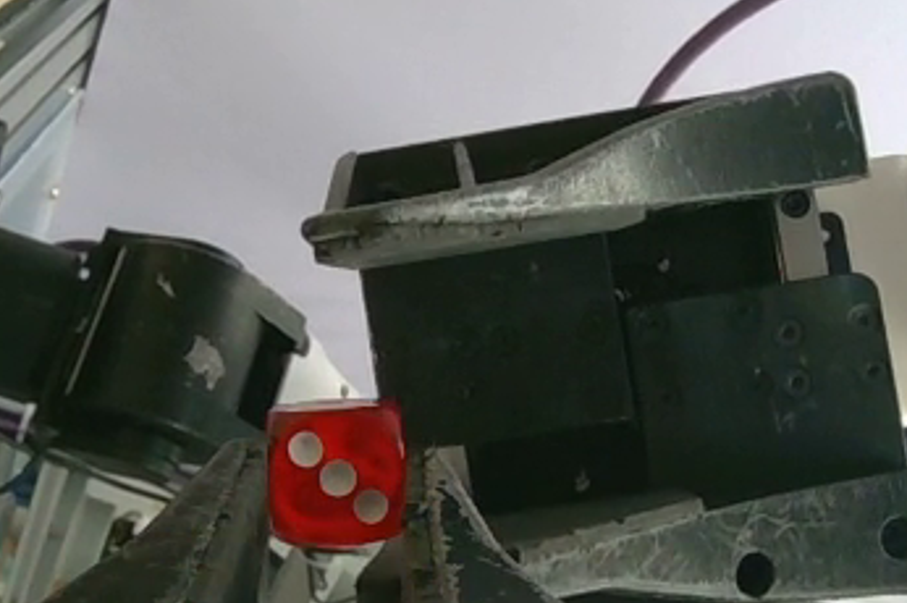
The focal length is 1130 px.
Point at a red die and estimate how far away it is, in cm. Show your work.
Location: (336, 439)
Endpoints: (336, 402), (336, 549)
Size in pixels = 549 - 402 = 147 px
Real size ≈ 1.9 cm
Distance = focal length * real size / size in pixels = 1130 * 1.9 / 147 = 14.6 cm
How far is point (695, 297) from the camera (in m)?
0.23
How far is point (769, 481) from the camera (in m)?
0.22
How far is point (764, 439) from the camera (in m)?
0.22
